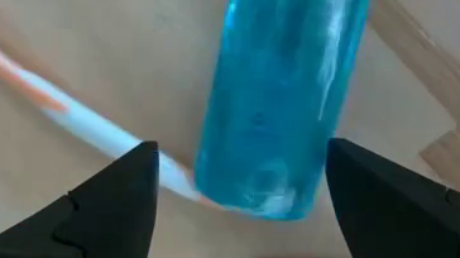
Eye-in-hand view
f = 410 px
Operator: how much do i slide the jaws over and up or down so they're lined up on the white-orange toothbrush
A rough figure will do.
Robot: Needs 8 cm to the left and 1 cm up to point at the white-orange toothbrush.
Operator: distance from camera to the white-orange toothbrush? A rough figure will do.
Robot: 14 cm, roughly.
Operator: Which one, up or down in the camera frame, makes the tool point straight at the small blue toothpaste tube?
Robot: It's up.
